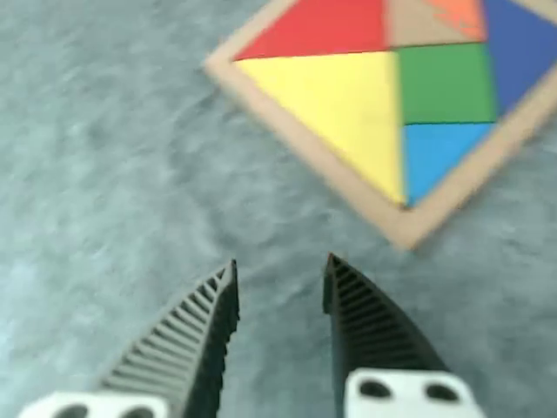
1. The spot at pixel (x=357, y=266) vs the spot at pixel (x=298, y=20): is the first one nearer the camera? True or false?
True
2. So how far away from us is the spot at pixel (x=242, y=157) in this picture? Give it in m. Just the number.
0.162
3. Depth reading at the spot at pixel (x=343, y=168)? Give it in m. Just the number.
0.159
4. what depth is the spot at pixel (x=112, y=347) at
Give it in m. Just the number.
0.159
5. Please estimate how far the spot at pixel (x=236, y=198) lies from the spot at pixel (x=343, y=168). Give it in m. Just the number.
0.045
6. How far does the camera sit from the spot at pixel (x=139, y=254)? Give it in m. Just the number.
0.163
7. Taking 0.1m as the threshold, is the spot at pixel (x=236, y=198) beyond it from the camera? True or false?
True
